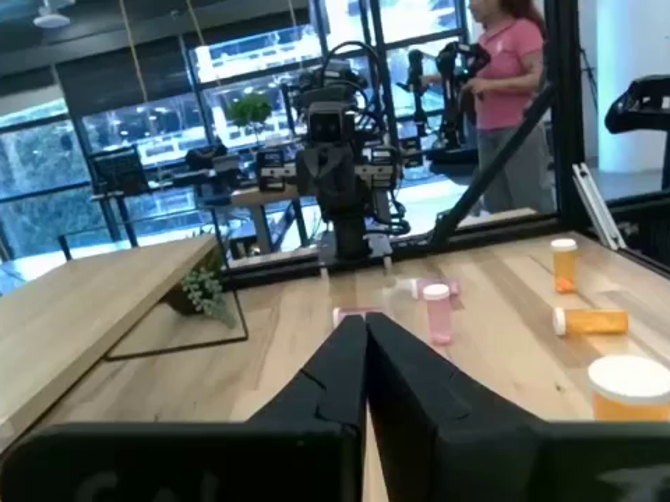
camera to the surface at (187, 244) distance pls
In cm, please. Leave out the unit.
51.1
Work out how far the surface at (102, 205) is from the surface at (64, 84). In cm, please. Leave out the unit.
110.9
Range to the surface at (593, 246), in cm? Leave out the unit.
67.3
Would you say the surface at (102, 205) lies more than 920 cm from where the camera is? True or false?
False
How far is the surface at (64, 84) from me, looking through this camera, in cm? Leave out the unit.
393.1
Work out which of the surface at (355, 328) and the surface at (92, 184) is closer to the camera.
surface at (355, 328)
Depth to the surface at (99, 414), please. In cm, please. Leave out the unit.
47.5
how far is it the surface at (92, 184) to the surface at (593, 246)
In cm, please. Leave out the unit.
435.5
